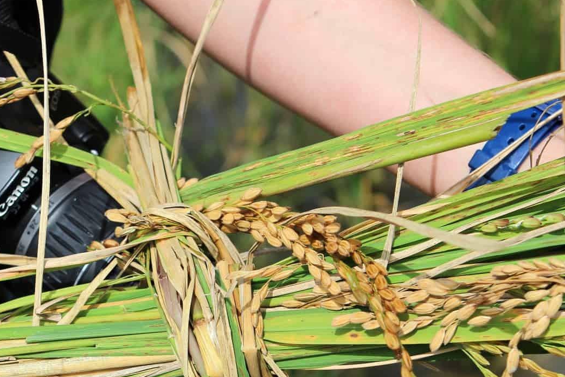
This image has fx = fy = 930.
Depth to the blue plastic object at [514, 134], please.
0.42 m
